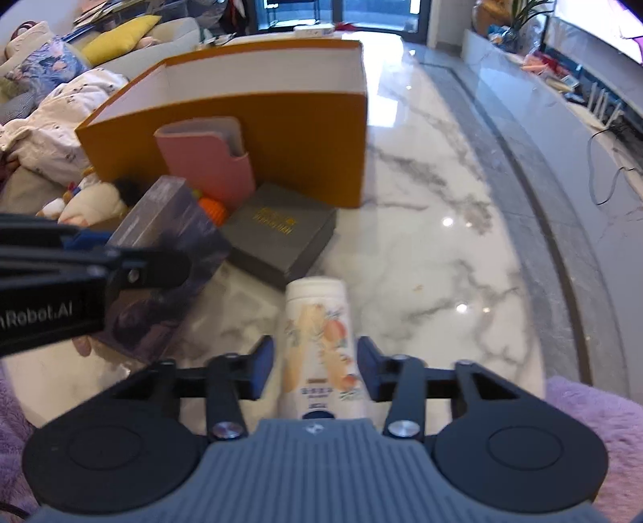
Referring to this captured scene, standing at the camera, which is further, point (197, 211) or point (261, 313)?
point (261, 313)

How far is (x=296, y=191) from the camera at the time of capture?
0.913 feet

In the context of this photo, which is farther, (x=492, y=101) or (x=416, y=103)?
(x=492, y=101)

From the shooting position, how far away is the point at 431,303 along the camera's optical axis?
0.233 metres

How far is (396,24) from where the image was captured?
2146mm

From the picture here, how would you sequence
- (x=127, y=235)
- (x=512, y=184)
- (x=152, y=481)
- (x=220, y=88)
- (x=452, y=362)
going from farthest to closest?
(x=512, y=184) > (x=220, y=88) > (x=452, y=362) > (x=127, y=235) > (x=152, y=481)

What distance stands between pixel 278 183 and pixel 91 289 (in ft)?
0.719

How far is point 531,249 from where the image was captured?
779 millimetres

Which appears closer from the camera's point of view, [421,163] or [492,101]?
[421,163]

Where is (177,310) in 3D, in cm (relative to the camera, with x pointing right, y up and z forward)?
(-7.7, -2.1, 15.1)

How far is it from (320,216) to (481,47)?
238.3 cm

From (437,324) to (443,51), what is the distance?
2.935m

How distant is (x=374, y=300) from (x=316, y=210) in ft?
0.286

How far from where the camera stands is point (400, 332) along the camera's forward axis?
0.220 meters

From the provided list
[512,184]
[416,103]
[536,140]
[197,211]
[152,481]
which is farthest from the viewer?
[536,140]

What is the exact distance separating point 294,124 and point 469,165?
0.809 ft

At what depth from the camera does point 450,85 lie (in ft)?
4.937

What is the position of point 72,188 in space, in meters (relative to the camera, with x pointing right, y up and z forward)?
(-0.302, 0.102, 0.268)

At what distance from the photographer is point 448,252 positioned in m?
0.260

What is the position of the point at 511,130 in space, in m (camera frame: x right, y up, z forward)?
(0.997, 0.724, 1.190)

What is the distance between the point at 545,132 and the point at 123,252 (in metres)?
1.610

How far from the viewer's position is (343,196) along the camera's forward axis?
27.9 cm

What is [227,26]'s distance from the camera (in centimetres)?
147.4
